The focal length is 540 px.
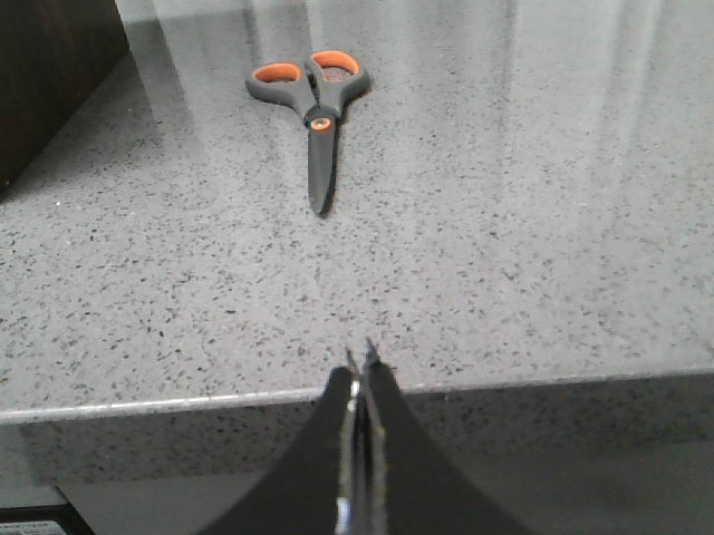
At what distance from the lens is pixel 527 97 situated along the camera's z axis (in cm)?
32.8

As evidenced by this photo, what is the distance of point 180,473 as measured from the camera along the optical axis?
0.19m

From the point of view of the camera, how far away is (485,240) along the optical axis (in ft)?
0.73

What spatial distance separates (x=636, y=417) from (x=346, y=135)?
204 mm

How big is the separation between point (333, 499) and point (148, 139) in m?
0.30

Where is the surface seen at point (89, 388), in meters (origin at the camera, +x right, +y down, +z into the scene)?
(-0.088, 0.043, 0.178)

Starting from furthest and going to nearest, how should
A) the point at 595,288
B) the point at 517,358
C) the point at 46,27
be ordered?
1. the point at 46,27
2. the point at 595,288
3. the point at 517,358

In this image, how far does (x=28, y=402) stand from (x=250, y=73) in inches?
11.55

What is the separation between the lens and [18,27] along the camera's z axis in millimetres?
310

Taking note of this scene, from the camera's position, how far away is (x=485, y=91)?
0.34 meters

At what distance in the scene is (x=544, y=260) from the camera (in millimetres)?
209

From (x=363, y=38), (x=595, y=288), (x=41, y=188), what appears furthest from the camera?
(x=363, y=38)

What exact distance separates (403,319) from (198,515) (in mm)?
104

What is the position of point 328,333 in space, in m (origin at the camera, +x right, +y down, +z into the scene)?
(-0.011, 0.027, 0.187)

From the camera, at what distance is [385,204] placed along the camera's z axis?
249 millimetres

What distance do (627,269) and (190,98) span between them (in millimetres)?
296

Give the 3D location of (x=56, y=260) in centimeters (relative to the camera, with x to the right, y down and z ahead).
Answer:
(-13.1, 0.2, 23.6)

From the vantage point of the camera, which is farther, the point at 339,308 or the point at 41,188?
the point at 41,188

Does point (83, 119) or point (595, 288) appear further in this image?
point (83, 119)

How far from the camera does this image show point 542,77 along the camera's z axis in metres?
0.35

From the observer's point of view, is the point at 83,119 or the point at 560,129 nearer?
the point at 560,129

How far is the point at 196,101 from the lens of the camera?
0.37m

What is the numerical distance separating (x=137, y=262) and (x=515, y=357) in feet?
0.51
